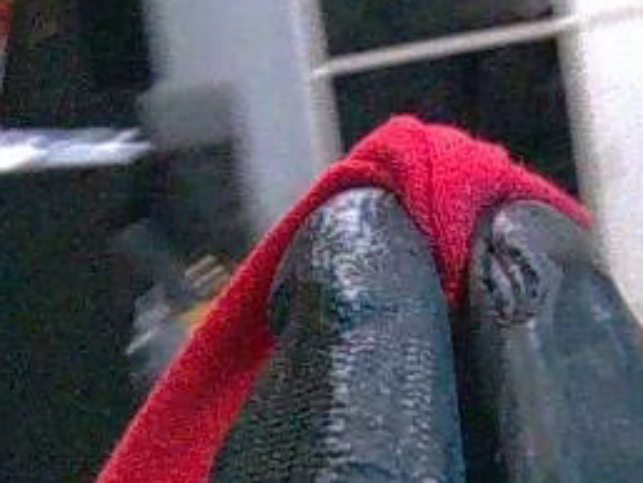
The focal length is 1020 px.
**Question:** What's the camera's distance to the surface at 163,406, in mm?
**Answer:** 107

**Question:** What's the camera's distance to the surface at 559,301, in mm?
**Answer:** 73

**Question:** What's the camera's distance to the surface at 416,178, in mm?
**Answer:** 90

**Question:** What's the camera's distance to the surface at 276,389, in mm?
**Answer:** 69

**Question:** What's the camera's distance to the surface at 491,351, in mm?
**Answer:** 73

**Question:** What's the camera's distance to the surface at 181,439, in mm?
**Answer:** 105

